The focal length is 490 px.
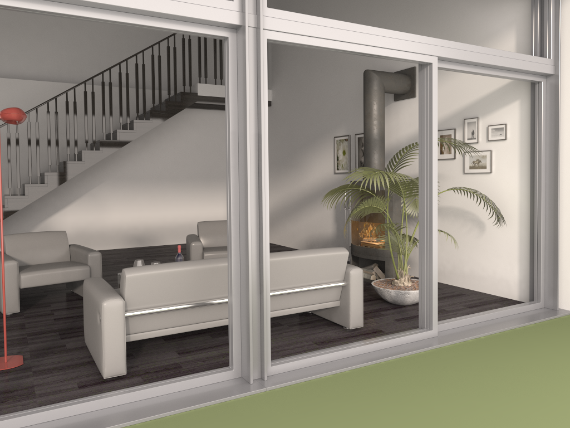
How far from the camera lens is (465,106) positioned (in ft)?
18.4

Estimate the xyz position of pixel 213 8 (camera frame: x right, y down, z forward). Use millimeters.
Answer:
(-422, -1101, 2911)

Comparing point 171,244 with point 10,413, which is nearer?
point 10,413

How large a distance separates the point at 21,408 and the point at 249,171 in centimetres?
187

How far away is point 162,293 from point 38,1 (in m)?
1.90

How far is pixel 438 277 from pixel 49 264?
441 cm

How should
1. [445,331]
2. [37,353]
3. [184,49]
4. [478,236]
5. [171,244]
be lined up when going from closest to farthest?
1. [37,353]
2. [445,331]
3. [478,236]
4. [184,49]
5. [171,244]

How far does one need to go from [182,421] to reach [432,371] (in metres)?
1.64

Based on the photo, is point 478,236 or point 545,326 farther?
point 478,236

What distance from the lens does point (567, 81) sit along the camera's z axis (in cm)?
458

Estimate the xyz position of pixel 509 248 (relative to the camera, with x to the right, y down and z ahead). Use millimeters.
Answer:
(2341, 557, 5154)

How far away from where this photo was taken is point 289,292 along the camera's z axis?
3.83 meters

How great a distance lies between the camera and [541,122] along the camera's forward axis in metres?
4.65

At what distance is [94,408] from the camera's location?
107 inches

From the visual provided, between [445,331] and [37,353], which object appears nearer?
[37,353]

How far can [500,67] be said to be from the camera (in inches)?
167

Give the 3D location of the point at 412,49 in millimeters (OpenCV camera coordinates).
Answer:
(953, -1085, 3695)

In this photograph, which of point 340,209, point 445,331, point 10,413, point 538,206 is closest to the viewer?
point 10,413

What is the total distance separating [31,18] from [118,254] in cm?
483

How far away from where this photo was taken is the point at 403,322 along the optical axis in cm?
437

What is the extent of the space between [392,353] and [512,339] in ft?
3.52

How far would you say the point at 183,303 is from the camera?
11.3 ft

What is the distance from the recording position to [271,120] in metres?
9.63
